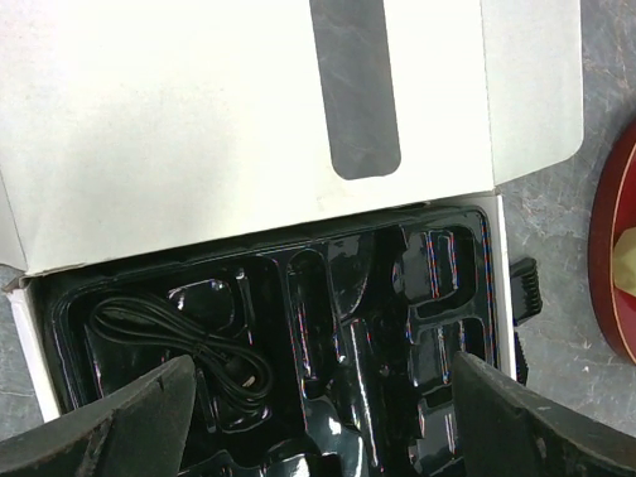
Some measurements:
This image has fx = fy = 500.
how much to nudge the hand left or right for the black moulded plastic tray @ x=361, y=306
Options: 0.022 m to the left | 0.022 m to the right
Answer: 0.022 m to the right
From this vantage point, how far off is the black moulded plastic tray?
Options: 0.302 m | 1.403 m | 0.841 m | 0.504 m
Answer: 0.302 m
